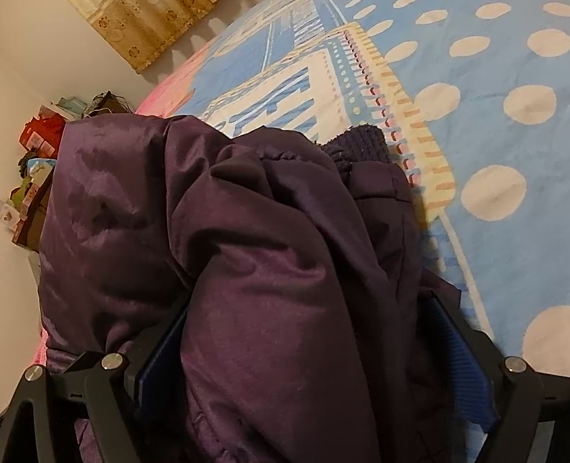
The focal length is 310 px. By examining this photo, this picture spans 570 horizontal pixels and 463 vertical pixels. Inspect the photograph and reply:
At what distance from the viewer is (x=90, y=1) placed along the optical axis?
127.2 centimetres

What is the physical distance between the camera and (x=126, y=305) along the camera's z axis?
0.105 meters

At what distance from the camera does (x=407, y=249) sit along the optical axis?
0.101 metres

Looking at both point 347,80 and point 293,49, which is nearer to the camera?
point 347,80

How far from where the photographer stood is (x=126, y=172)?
0.347 feet

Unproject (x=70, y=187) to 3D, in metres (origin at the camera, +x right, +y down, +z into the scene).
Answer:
(-0.097, -0.018, 0.114)

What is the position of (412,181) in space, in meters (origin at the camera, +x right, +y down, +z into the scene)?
(0.061, -0.024, 0.138)

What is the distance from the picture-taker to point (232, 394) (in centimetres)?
6.9

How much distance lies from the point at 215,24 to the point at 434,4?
1.818m

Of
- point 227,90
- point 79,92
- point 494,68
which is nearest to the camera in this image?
point 494,68

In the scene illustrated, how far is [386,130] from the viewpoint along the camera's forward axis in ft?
0.547

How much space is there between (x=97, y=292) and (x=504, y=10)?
30.6 centimetres

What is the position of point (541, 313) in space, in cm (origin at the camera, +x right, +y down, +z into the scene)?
(8.6, 3.0, 7.6)

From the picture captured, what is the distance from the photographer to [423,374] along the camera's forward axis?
0.088 metres

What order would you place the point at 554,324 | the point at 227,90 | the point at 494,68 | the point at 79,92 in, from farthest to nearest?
the point at 79,92
the point at 227,90
the point at 494,68
the point at 554,324

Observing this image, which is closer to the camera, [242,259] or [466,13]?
[242,259]

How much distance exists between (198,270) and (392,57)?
0.678 feet

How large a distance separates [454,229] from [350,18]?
1.010 ft

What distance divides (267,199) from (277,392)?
53mm

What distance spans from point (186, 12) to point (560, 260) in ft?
6.626

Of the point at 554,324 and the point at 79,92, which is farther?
the point at 79,92

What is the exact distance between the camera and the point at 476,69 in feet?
0.459

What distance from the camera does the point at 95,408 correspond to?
5.3cm
